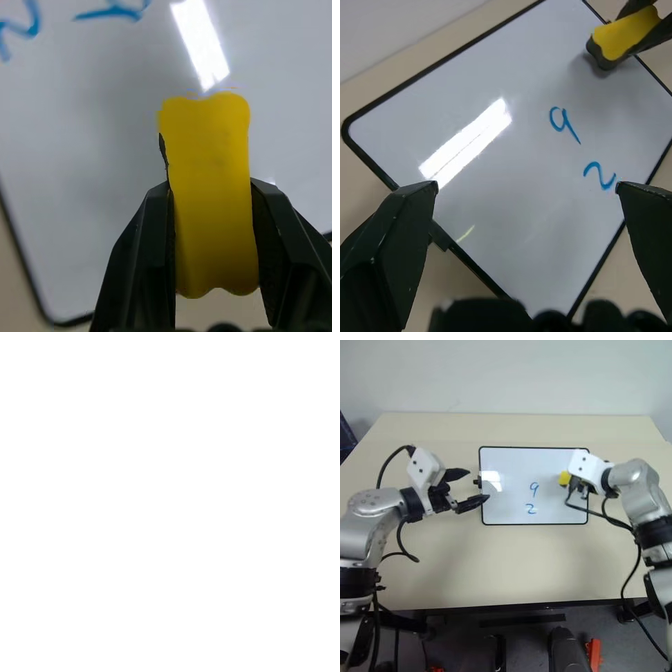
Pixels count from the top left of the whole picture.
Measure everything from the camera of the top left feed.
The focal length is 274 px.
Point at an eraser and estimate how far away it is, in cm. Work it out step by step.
Location: (207, 221)
Opposite edges: (202, 99), (215, 287)
Size in the image = sqrt((215 - 202)^2 + (287 - 99)^2) = 188 px
Real size ≈ 5.7 cm
Distance = focal length * real size / size in the image = 274 * 5.7 / 188 = 8.3 cm
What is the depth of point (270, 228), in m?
0.070
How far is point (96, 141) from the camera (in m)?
0.143
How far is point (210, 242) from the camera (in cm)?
7.8
